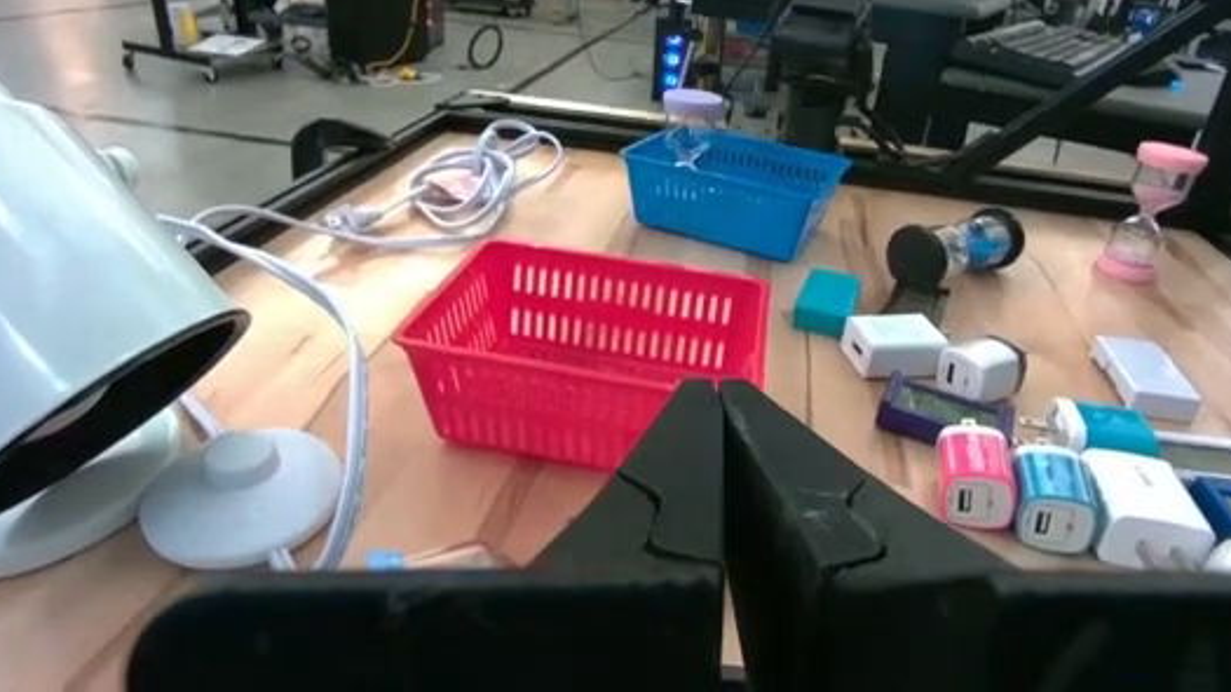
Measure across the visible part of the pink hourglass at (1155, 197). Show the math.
Actual size: about 10.4 cm
Edges: (1125, 280), (1175, 146)
Apparent size = sqrt((1175 - 1125)^2 + (280 - 146)^2) = 143 px
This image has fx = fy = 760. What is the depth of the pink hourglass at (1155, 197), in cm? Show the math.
Depth = focal length * actual size / apparent size = 760 * 10.4 / 143 = 55.3 cm
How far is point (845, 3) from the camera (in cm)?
65.6
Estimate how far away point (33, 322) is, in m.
0.210
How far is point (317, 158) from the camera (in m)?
0.631
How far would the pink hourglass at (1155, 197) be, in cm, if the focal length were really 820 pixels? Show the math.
Depth = focal length * actual size / apparent size = 820 * 10.4 / 143 = 59.6 cm
